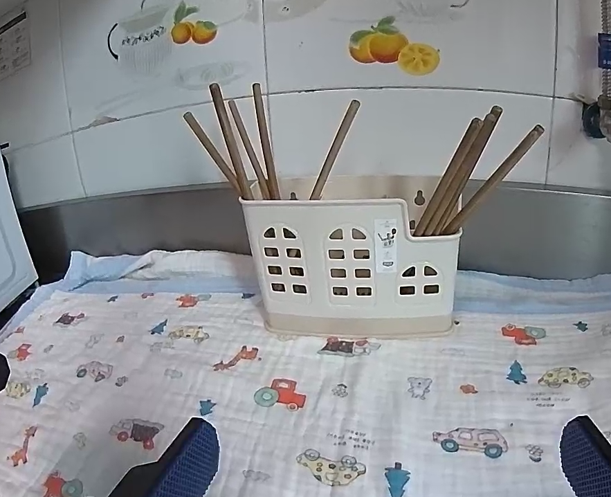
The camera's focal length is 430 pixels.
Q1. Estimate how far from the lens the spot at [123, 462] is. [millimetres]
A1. 294 mm.

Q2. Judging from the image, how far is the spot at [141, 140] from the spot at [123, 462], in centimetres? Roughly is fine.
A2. 42 cm.

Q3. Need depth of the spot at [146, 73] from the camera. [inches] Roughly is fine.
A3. 20 in.

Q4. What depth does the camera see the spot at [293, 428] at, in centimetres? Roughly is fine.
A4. 31 cm.

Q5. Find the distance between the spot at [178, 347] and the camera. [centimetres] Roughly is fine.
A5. 42 cm.

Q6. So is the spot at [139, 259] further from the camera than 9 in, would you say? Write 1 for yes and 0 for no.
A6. 1

